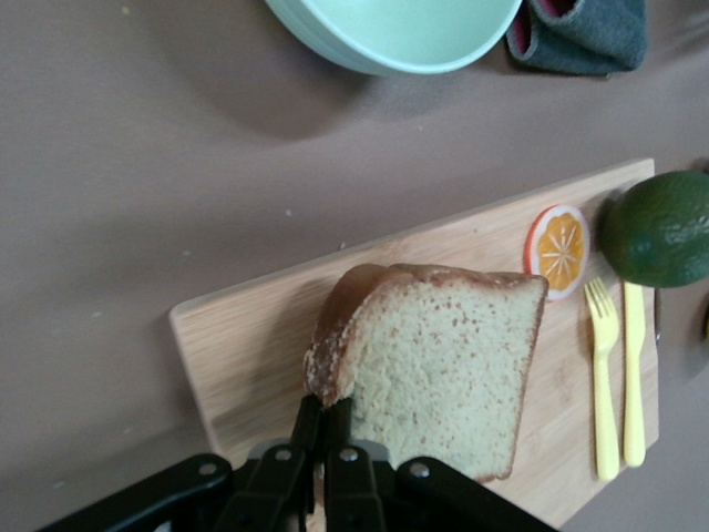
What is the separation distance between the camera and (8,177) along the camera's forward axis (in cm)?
14.2

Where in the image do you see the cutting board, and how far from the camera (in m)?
[249,355], 0.177 m

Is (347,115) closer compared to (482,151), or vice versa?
(347,115)

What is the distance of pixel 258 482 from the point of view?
0.105 meters

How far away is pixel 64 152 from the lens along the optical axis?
149 mm

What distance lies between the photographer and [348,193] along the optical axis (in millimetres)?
204

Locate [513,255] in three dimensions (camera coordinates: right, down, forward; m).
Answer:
(0.089, -0.007, 0.243)

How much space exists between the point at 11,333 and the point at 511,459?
0.206 meters

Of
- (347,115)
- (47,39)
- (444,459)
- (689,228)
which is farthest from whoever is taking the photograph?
(689,228)

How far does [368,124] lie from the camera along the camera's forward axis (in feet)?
0.669

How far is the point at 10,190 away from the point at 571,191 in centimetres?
27.8

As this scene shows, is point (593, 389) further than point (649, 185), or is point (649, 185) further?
point (593, 389)

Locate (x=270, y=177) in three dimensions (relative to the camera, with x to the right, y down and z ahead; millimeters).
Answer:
(-37, -39, 185)

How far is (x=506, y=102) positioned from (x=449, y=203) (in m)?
0.071

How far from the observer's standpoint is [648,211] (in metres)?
0.239

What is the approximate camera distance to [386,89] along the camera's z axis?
206mm

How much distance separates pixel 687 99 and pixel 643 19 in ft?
0.388

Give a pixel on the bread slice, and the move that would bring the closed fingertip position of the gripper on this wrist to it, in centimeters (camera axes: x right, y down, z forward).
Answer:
(438,371), offset (4.3, -1.9, 0.5)

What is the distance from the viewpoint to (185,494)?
100 millimetres
